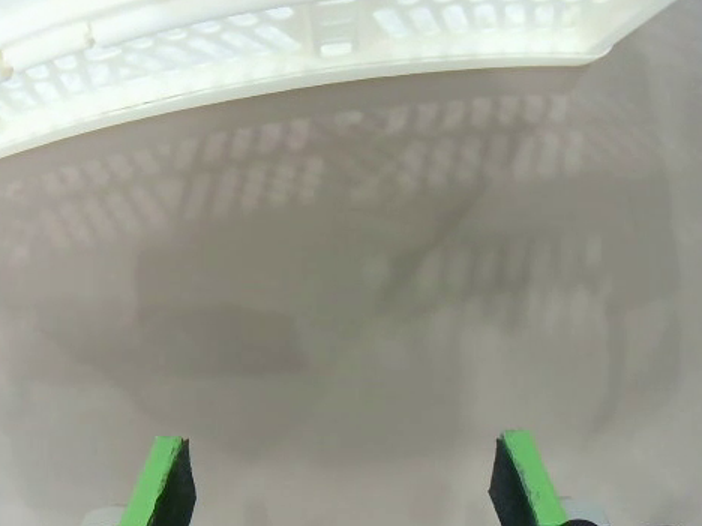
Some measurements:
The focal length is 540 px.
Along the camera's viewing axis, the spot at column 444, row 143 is 20.8 cm out.
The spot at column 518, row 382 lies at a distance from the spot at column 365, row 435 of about 6.6 cm.
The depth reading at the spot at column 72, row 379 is 21.0 cm.
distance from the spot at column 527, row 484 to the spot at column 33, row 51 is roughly 15.7 cm
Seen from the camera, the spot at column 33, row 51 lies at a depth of 11.5 cm.
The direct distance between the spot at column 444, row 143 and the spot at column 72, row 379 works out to 18.4 cm.
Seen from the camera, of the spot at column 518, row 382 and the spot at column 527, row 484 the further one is the spot at column 518, row 382.
